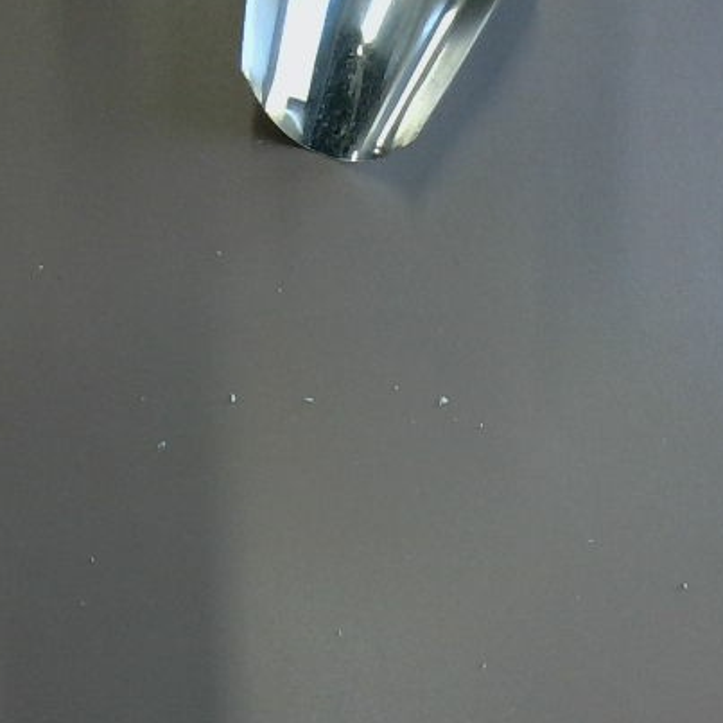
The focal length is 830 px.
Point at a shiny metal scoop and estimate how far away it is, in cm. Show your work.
Position in the image: (356, 49)
Edges: (243, 62), (461, 62)
Span in pixels = 461 - 243 = 218 px
Real span ~ 7.7 cm
Distance from the camera = focal length * real span / span in pixels = 830 * 7.7 / 218 = 29.3 cm
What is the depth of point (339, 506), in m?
0.32
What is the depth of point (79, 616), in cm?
31.8
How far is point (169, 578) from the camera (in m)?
0.32
